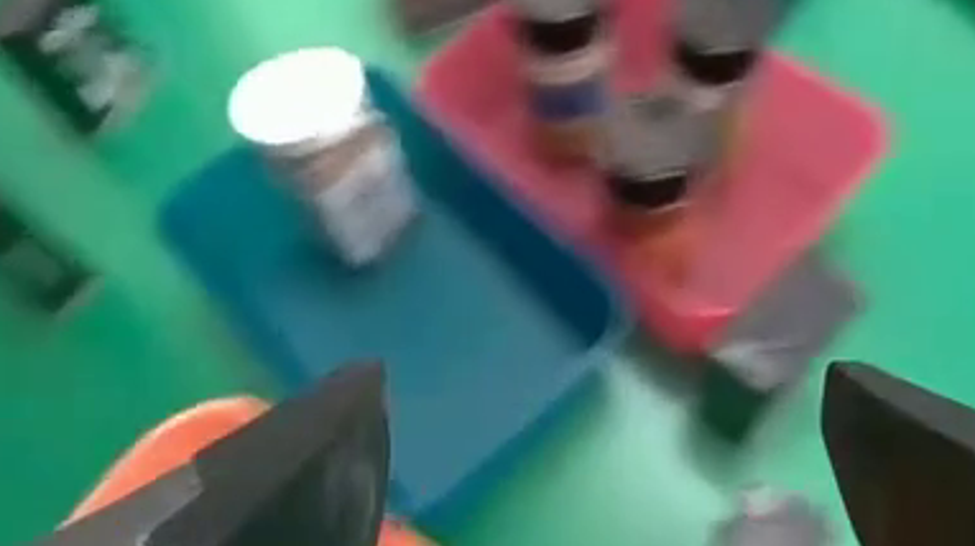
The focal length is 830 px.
How far off is the pink tray located at (810, 151) from the hand's fingertips? Reply in plain English.
I'd put it at 31.5 cm.
need to line the fingers up with the blue tray located at (486, 312), which way, left or right? Reply in plain English.
Going by the photo, left.
What advance is still needed to bring the fingertips level with the blue tray located at (486, 312)? Reply in plain English.
About 26.6 cm along the axis.
